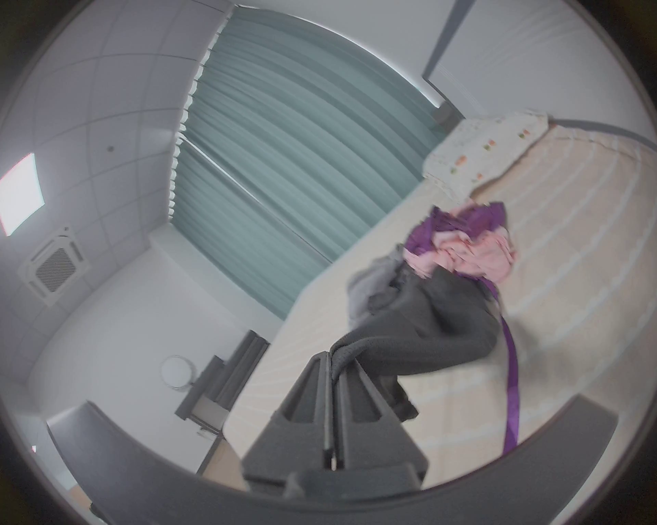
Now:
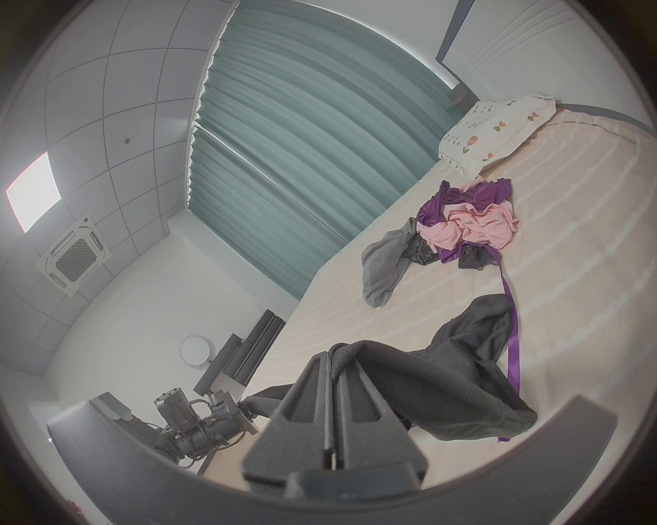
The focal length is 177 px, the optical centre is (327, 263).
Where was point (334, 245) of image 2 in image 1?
[318, 265]
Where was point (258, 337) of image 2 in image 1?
[240, 358]
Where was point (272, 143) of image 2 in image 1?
[256, 159]
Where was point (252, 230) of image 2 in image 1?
[234, 247]
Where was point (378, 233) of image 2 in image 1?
[364, 258]
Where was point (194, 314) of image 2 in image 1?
[174, 334]
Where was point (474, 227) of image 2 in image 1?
[467, 257]
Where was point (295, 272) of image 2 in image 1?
[278, 292]
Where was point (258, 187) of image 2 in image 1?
[241, 204]
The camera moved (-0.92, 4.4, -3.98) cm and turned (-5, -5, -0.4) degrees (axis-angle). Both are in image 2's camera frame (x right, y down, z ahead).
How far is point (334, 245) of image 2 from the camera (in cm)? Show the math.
Match in image 1: (318, 265)
Lens distortion: small
With the camera's turn undone = (318, 265) rotated by (5, 5, 0.4) degrees = (334, 250)
Parallax in y = 250 - 245 = 5 px, too small to triangulate
Depth by eye ~ 209.8 cm
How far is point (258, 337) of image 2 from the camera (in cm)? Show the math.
Match in image 1: (240, 358)
Lens distortion: too large to triangulate
Depth by eye ~ 251.5 cm
